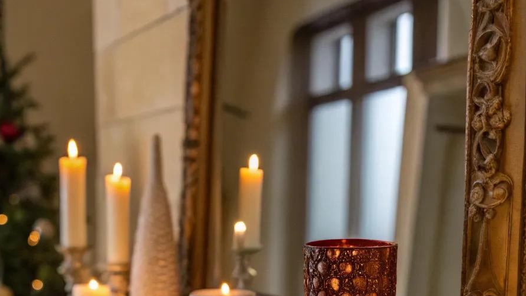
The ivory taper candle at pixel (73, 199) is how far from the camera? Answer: 213 cm
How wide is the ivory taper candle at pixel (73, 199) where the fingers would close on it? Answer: 4 cm
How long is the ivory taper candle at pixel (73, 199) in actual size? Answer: 17 cm
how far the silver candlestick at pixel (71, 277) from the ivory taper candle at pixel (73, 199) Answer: 13 cm
